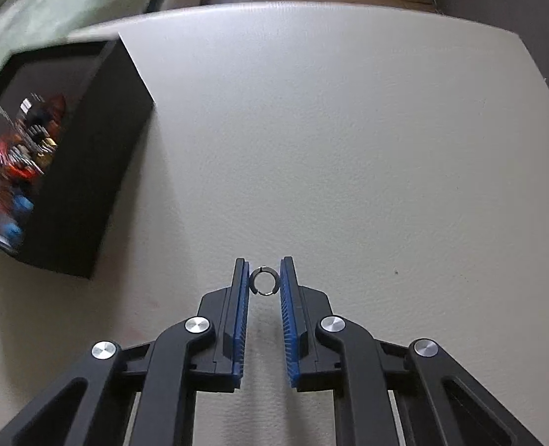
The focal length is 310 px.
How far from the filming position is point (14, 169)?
11.4cm

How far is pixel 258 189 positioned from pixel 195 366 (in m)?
0.098

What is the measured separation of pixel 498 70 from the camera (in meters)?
0.168

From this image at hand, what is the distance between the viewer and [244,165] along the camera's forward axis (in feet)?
0.512

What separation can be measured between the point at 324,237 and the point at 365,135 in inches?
2.45

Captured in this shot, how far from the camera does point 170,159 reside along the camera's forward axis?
0.522 ft

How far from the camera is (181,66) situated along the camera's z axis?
17.8 cm

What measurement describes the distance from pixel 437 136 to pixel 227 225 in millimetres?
130

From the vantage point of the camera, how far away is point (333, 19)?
18.6 centimetres

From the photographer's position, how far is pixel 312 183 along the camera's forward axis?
0.498 feet

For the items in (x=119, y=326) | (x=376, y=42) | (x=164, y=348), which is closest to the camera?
(x=164, y=348)

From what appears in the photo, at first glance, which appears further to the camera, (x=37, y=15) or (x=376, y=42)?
(x=37, y=15)

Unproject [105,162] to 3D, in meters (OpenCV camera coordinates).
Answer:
(-0.086, -0.029, 0.136)

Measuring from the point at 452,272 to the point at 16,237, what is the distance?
210 mm

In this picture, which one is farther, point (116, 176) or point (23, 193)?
point (116, 176)

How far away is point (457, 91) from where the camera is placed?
16.4cm

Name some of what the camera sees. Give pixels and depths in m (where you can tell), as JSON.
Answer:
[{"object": "small silver ring", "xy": [264, 280]}, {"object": "white table", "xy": [360, 151], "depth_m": 0.156}]

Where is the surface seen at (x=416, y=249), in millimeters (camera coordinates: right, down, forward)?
(70, 14, 140)
